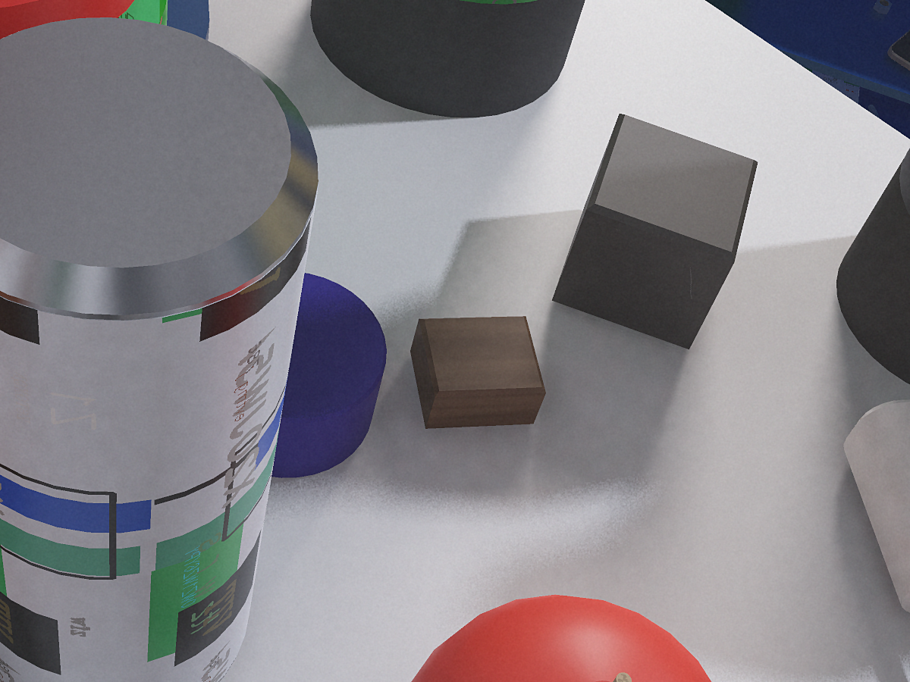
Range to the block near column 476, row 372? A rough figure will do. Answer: 322 mm.
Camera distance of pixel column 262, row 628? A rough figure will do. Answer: 290 mm.
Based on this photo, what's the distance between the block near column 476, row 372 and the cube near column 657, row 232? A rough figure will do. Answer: 54 mm.
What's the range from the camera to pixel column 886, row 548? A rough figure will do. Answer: 321 mm.
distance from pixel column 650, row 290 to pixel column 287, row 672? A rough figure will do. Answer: 127 mm.
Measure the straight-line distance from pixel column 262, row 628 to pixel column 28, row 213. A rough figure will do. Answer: 140 mm.
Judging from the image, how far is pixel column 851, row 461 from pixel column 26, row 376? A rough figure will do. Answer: 216 mm.
